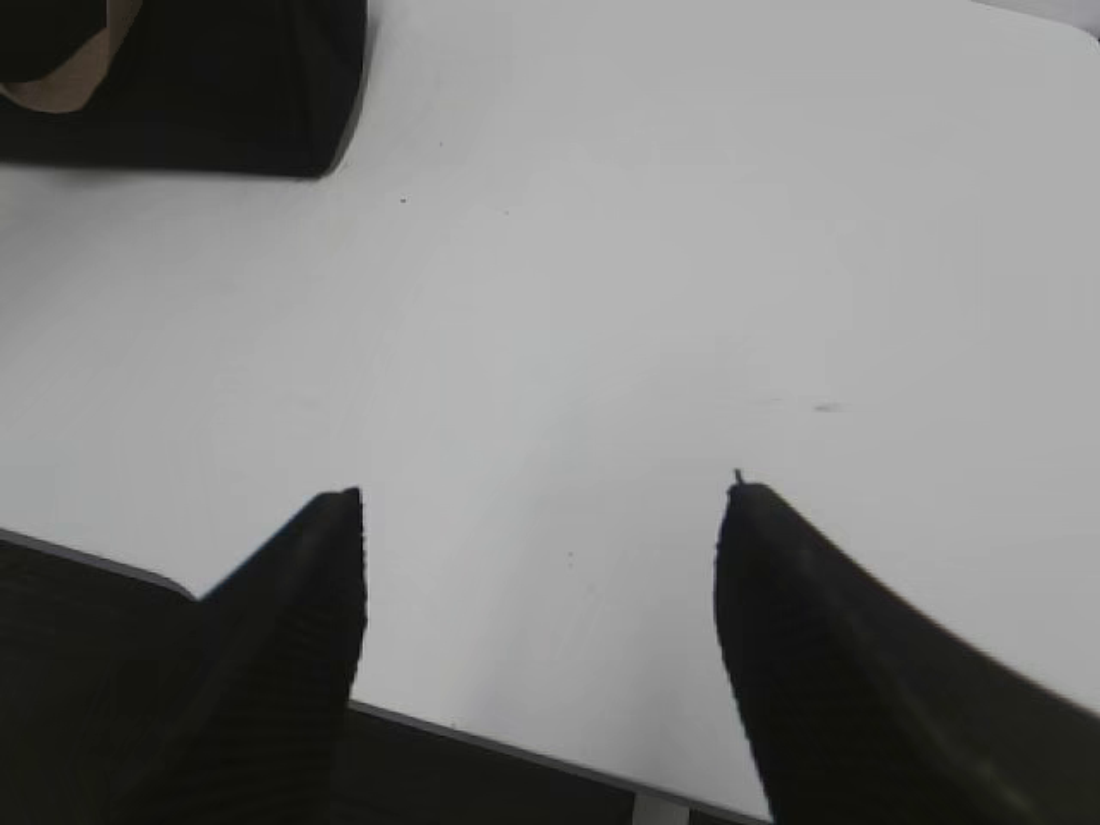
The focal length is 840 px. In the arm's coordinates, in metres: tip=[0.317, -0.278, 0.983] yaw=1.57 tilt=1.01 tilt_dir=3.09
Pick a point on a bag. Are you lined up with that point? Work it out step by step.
Bag: pixel (158, 85)
Going straight down, the gripper lands at: (494, 776)
Error right in the picture ≈ -0.165 m
Error up in the picture ≈ 0.298 m
Picture right, in the arm's axes = (cos(yaw), sin(yaw)) = (cos(1.57), sin(1.57)) = (0.001, 1.000)
Picture up, in the arm's axes = (-sin(yaw), cos(yaw)) = (-1.000, 0.001)
Move = error right × picture right + error up × picture up = -0.165 × (0.001, 1.000) + 0.298 × (-1.000, 0.001) = (-0.298, -0.165) m
New position = tip + move = (0.317, -0.278) + (-0.298, -0.165) = (0.019, -0.443) m
Length of the move = √((-0.298)² + (-0.165)²) = 0.341 m
Lined up (within 0.02 m)? 0.341 ≥ 0.02, so no
